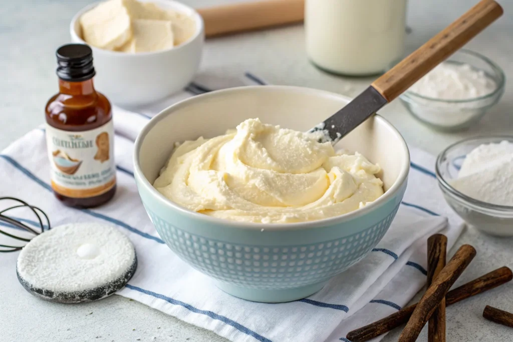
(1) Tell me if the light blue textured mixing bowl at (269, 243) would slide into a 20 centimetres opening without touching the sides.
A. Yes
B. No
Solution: A
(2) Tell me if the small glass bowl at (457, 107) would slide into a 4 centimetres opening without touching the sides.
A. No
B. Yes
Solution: A
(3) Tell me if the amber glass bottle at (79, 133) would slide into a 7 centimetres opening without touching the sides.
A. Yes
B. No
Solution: A
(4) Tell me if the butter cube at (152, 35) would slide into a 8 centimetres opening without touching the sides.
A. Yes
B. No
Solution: A
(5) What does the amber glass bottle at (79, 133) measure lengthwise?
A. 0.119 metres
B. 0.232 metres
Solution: A
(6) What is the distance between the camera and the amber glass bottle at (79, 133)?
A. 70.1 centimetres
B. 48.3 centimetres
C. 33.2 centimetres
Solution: A
